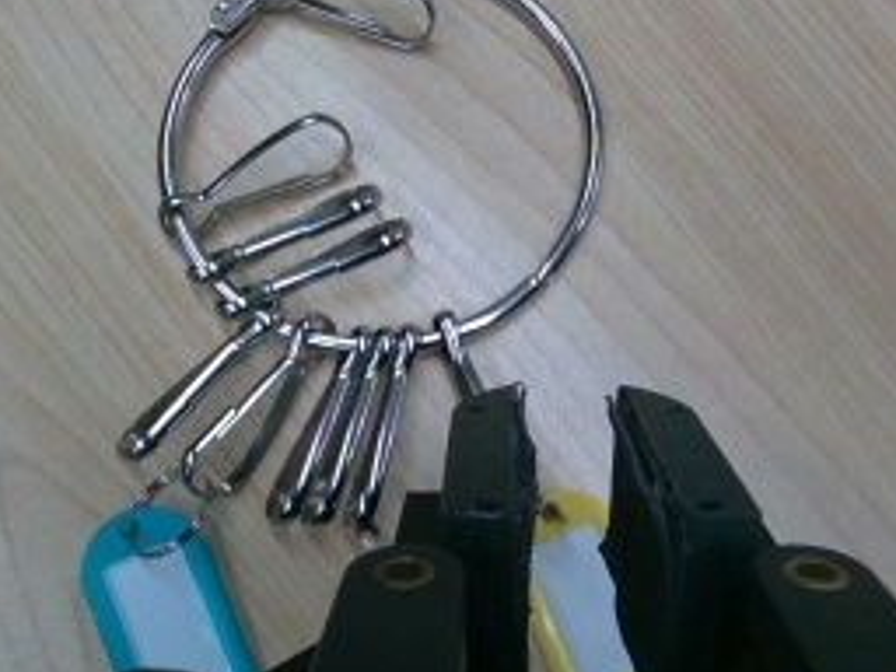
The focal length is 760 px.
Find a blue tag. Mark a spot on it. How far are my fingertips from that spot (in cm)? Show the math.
Where the fingertips would meet: pixel (562, 460), depth ≈ 11.2 cm
Blue tag: pixel (162, 600), depth ≈ 13.0 cm
Ahead = object depth - fingertip depth = 13.0 - 11.2 = 1.8 cm
Right of the fingertips ≈ -6.7 cm
Down from the fingertips ≈ 2.5 cm
Straight-line distance = √(ahead² + right² + down²) = √(1.8² + (-6.7)² + 2.5²) = 7.4 cm
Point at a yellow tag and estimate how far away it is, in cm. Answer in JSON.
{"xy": [575, 614], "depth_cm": 13.7}
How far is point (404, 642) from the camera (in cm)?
6.3
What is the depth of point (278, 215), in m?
0.149
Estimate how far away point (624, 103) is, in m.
0.158
